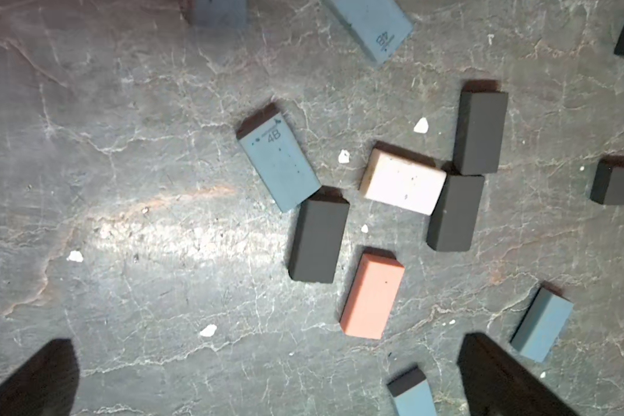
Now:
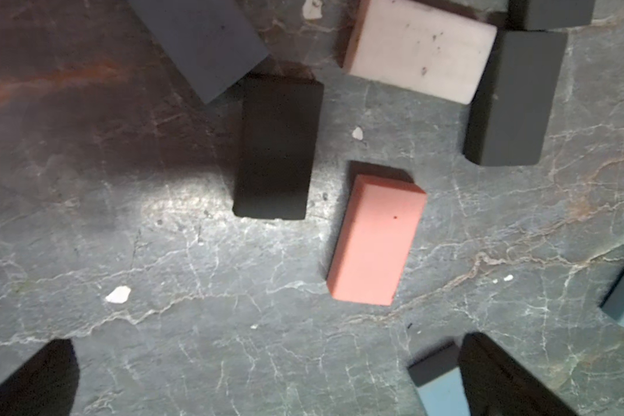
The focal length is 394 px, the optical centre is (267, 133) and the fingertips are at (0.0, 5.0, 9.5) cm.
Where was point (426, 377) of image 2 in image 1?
[400, 390]
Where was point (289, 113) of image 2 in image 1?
[330, 219]
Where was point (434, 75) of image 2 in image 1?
[411, 199]
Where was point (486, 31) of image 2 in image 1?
[440, 174]
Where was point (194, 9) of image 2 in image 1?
[284, 162]
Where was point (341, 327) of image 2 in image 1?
[346, 354]
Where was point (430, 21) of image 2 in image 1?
[410, 169]
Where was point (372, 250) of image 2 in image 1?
[371, 302]
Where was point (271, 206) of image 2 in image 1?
[314, 274]
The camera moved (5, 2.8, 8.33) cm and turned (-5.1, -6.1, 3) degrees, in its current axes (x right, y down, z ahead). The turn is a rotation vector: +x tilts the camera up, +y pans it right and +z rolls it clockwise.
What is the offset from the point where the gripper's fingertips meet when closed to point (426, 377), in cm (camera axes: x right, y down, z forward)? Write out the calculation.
Same point in image 1: (400, 390)
Lens distortion: small, but non-square pixels can throw off triangulation
Depth ≈ 16.8 cm
Right of the camera ≈ 6.8 cm
Down from the camera ≈ 9.8 cm
Offset = (right, down, depth) - fingertips = (6.8, 9.8, 16.8) - (0.0, 5.0, 9.5) = (6.8, 4.8, 7.3) cm
Between the fingers? no
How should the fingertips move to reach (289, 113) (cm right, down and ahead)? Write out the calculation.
Same point in image 1: (330, 219)
Lens distortion: small
Without the rotation = (330, 219) rotated by (5.1, 6.1, -3) degrees = (376, 180)
Disparity in x = 376 - 289 = 87 px
Pixels from centre = 376 - 267 = 109 px
Depth = (focal length × move right - pixels from centre × move ahead) / disparity = (394 × 5 - 109 × 8.33) / 87 = (1970 - 907.97) / 87 = 1062.03 / 87 = 12.2 cm
Right of the camera = (x - centre x) × depth / focal length = (289 - 267) × 12.2 / 394 = 0.7 cm
Down from the camera = (y - centre y) × depth / focal length = (113 - 133) × 12.2 / 394 = -0.6 cm
Offset = (right, down, depth) - fingertips = (0.7, -0.6, 12.2) - (0.0, 5.0, 9.5) = (0.7, -5.6, 2.7) cm
Between the fingers? no
